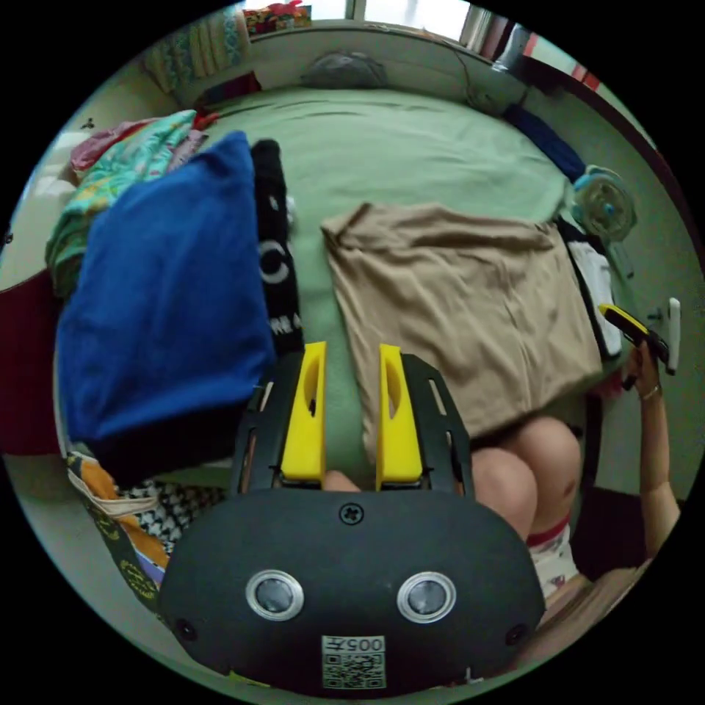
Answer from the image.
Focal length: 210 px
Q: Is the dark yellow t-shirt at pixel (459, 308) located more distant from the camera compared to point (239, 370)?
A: Yep.
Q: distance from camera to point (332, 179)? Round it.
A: Around 0.28 m.
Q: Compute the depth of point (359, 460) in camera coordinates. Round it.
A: It's 0.25 m away.
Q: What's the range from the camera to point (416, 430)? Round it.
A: The camera is 0.08 m from point (416, 430).
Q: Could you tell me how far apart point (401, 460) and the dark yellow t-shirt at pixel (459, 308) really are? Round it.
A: They're about 0.25 m apart.
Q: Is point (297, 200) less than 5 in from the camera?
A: Nope.
